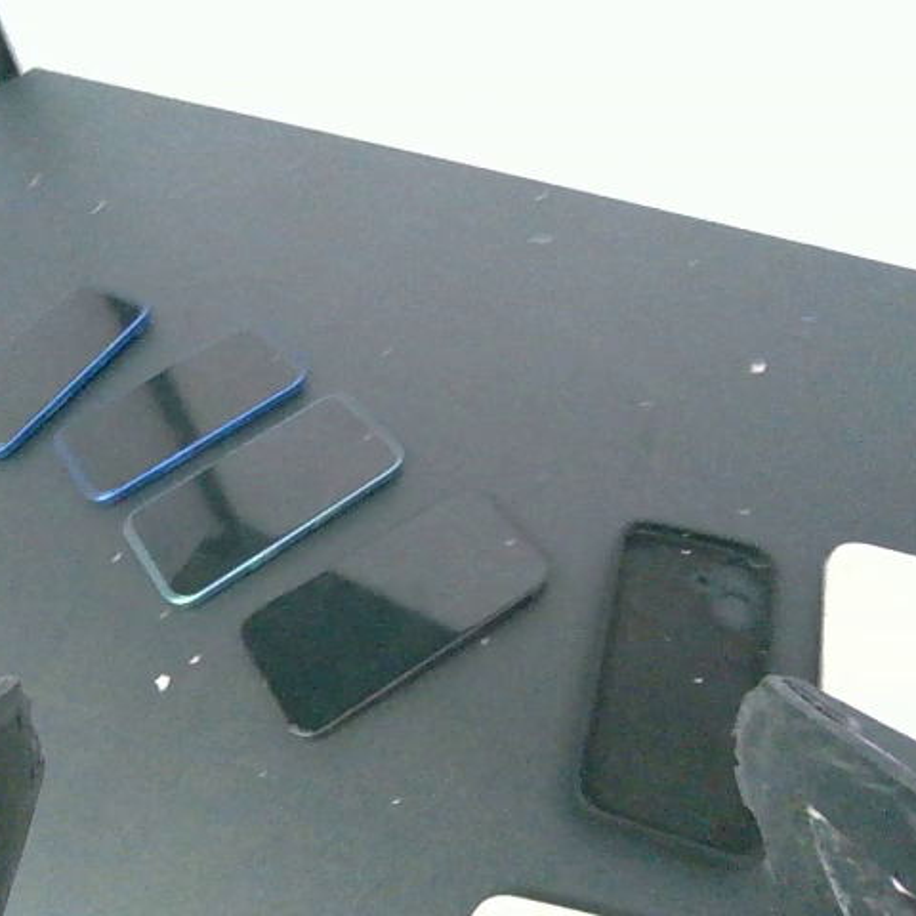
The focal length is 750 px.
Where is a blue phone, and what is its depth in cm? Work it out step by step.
Location: (130, 439)
Edge pixels: (72, 473), (281, 351)
Size in pixels = sqrt((281 - 72)^2 + (473 - 351)^2) = 242 px
Physical size: about 14.7 cm
Depth = focal length * physical size / size in pixels = 750 * 14.7 / 242 = 45.6 cm
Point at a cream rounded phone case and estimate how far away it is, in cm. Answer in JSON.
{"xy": [901, 657], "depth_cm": 32.6}
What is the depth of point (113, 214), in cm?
61.5
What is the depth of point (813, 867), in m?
0.08
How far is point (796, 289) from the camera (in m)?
0.49
